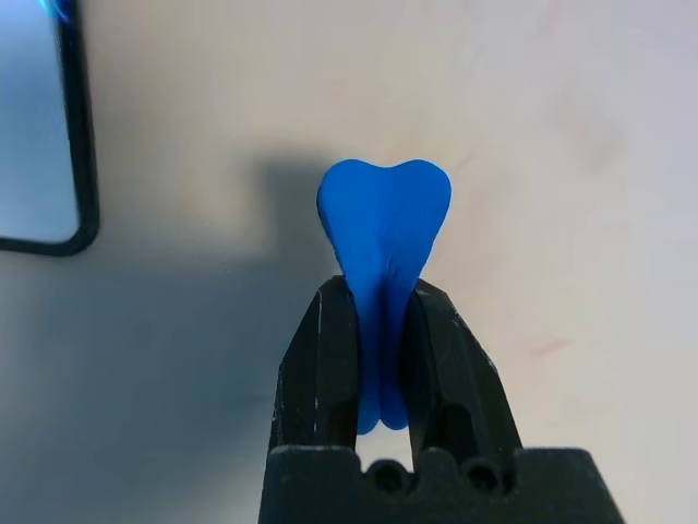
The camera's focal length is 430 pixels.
If I'm looking through this camera, how far away is the eraser located at x=382, y=234? Answer in a sentence.
The eraser located at x=382, y=234 sits about 103 mm away.
If I'm looking through this camera, how far away is the spot at x=565, y=301? Answer in a sentence.
The spot at x=565, y=301 sits about 147 mm away.
If I'm looking through this camera, how far away is the spot at x=181, y=205? Answer in a sentence.
The spot at x=181, y=205 sits about 134 mm away.
If I'm looking through this camera, how far away is the spot at x=536, y=121? Answer in a sentence.
The spot at x=536, y=121 sits about 156 mm away.
If I'm looking through this camera, how far away is the spot at x=109, y=429? Answer in a sentence.
The spot at x=109, y=429 sits about 121 mm away.
